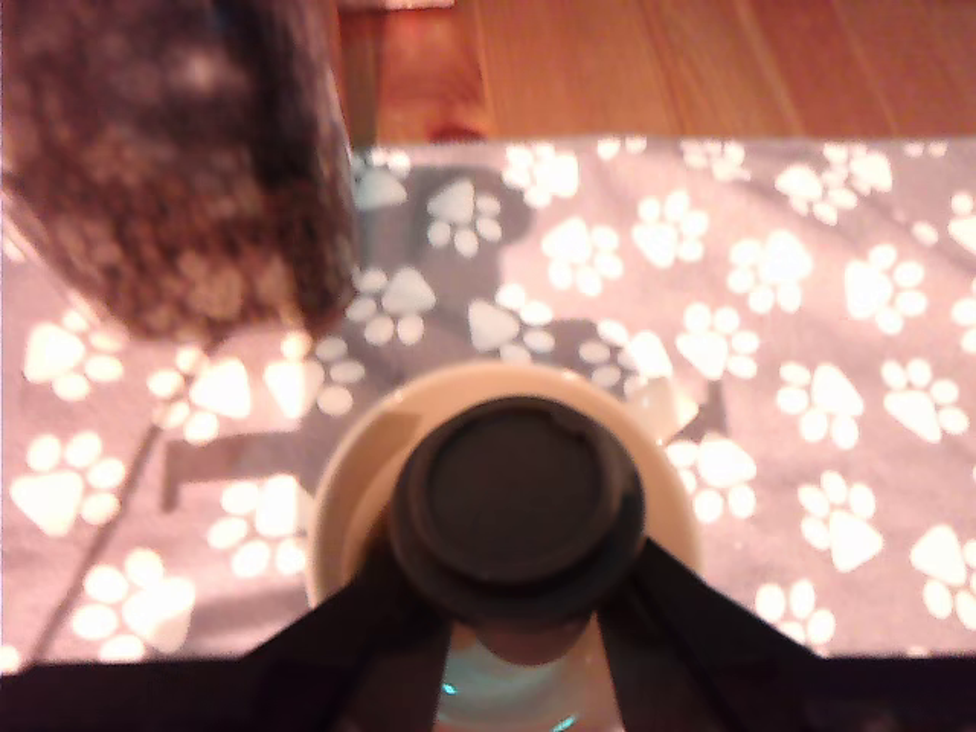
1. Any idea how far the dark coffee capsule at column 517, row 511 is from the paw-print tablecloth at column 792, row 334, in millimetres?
Straight line: 208 millimetres.
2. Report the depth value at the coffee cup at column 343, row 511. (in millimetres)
Around 153 millimetres.
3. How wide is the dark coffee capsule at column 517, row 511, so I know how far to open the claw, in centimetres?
It measures about 3.1 centimetres.
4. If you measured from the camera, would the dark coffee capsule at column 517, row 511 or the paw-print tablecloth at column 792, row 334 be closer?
Closer: the dark coffee capsule
